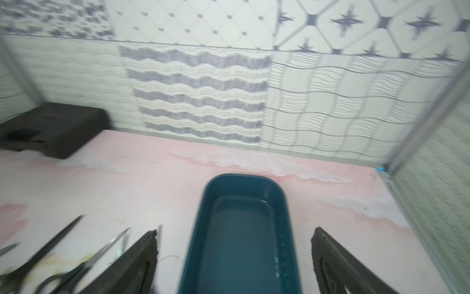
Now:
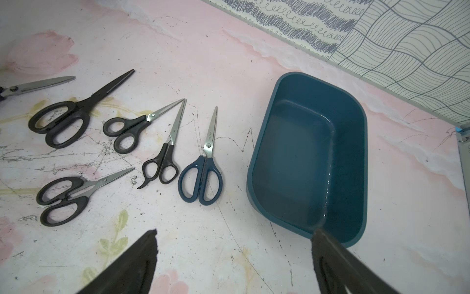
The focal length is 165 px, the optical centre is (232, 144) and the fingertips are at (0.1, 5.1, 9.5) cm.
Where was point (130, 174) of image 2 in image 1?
out of view
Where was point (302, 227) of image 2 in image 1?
out of view
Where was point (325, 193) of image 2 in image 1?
[276, 279]
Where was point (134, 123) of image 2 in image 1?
[70, 276]
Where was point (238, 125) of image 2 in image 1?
[181, 237]
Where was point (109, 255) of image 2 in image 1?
out of view
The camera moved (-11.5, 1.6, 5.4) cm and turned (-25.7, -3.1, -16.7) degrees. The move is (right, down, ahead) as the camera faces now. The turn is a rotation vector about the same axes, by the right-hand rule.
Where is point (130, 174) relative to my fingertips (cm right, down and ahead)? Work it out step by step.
Same point in image 1: out of view, so can't triangulate
Depth ≈ 25.4 cm
Right of the camera ≈ -15.8 cm
Down from the camera ≈ 4.3 cm
From the fingertips = (right, down, depth) - fingertips = (-15.8, 4.3, 25.4) - (0.1, 5.1, 9.5) = (-15.9, -0.8, 15.9) cm
Would the fingertips close on that exact spot? no
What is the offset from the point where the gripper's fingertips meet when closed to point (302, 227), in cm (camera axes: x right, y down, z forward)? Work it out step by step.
Same point in image 1: out of view, so can't triangulate
Depth ≈ 25.4 cm
Right of the camera ≈ 10.8 cm
Down from the camera ≈ 12.0 cm
From the fingertips = (right, down, depth) - fingertips = (10.8, 12.0, 25.4) - (0.1, 5.1, 9.5) = (10.7, 6.9, 15.9) cm
Would the fingertips close on that exact spot? no
